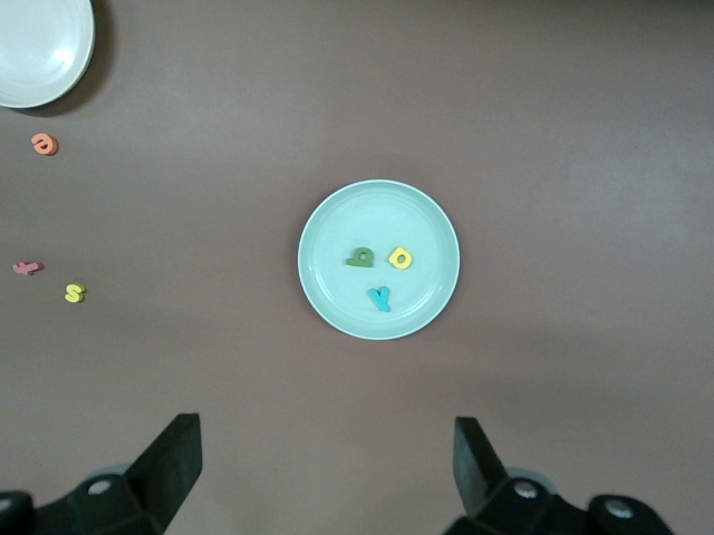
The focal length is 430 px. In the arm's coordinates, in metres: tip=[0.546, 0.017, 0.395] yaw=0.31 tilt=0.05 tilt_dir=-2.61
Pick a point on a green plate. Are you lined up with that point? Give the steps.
Green plate: pixel (380, 211)
Going straight down, the gripper lands at: (362, 277)
Offset right in the picture ≈ 0.024 m
Offset up in the picture ≈ 0.084 m
Picture right, in the arm's axes = (cos(yaw), sin(yaw)) = (cos(0.31), sin(0.31)) = (0.952, 0.305)
Picture up, in the arm's axes = (-sin(yaw), cos(yaw)) = (-0.305, 0.952)
Move = offset right × picture right + offset up × picture up = 0.024 × (0.952, 0.305) + 0.084 × (-0.305, 0.952) = (-0.003, 0.087) m
Goal = tip + move = (0.546, 0.017) + (-0.003, 0.087) = (0.543, 0.104) m
Length of the move = √((-0.003)² + 0.087²) = 0.087 m
Lined up (within 0.02 m)? 0.087 ≥ 0.02, so no
